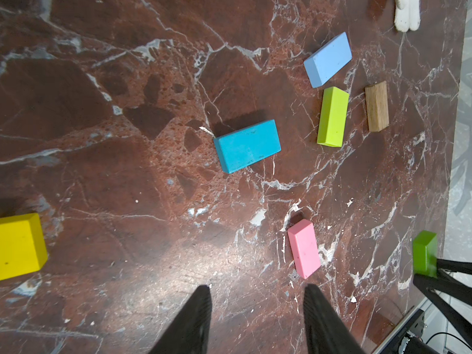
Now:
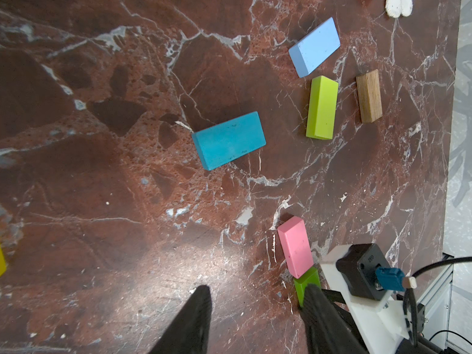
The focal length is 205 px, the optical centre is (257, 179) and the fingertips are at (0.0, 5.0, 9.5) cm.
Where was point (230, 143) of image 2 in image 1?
[249, 148]
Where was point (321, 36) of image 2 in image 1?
[334, 49]
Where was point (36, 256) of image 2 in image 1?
[73, 248]
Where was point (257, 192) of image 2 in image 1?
[270, 195]
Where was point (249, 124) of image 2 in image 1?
[266, 131]
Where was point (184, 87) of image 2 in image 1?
[208, 96]
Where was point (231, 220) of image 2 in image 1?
[246, 221]
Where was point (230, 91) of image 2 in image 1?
[249, 100]
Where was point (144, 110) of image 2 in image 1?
[173, 116]
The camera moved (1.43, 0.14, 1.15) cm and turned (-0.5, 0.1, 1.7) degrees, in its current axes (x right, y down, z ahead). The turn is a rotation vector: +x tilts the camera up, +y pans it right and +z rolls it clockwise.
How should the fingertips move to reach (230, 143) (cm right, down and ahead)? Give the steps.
In image 1: (249, 148)
Lens distortion: small
Corrected for the turn = (249, 148) rotated by (0.5, -0.1, -1.7) degrees = (248, 146)
Disparity in x = 248 − 230 = 18 px
Pixels from centre = 248 − 257 = -9 px
Depth = (focal length × move right − pixels from centre × move ahead) ÷ disparity = (205 × 1.43 − (-9) × 1.15) ÷ 18 = (293.15 − (-10.35)) ÷ 18 = 303.5 ÷ 18 = 16.9 cm
Right of the camera ≈ -2.2 cm
Down from the camera ≈ -2.8 cm
From the fingertips = (right, down, depth) − fingertips = (-2.2, -2.8, 16.9) − (0.0, 5.0, 9.5) = (-2.2, -7.8, 7.4) cm
Between the fingers? no
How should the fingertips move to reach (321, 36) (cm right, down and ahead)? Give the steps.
In image 1: (334, 49)
Lens distortion: small
Corrected for the turn = (334, 49) rotated by (0.5, -0.1, -1.7) degrees = (330, 44)
Disparity in x = 330 − 321 = 9 px, too small to triangulate
Depth by eye ≈ 21.3 cm
Right of the camera ≈ 6.6 cm
Down from the camera ≈ -14.0 cm
From the fingertips = (right, down, depth) − fingertips = (6.6, -14.0, 21.3) − (0.0, 5.0, 9.5) = (6.6, -19.0, 11.8) cm
Between the fingers? no
